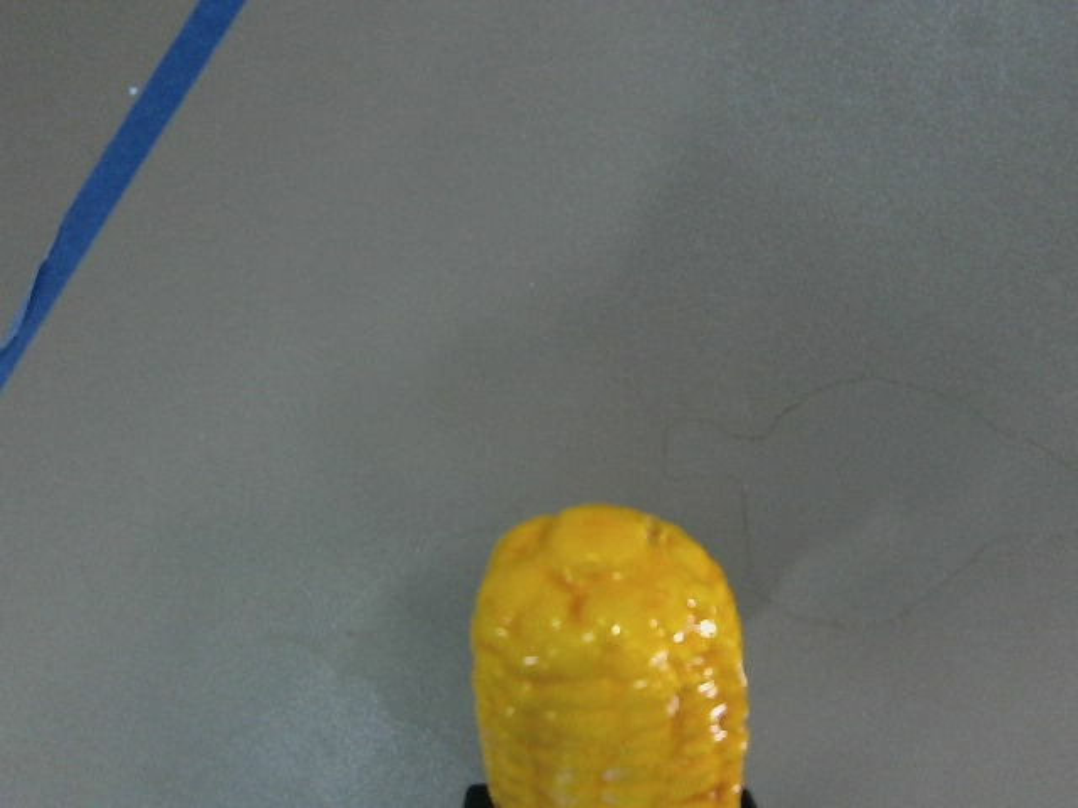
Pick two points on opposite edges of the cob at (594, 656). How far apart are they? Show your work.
Actual size ≈ 4.7 cm
Endpoints: (474, 656), (740, 656)
Size in the image = 740 - 474 = 266 px
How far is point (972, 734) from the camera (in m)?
0.201
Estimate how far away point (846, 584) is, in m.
0.198
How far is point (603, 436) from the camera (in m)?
0.199
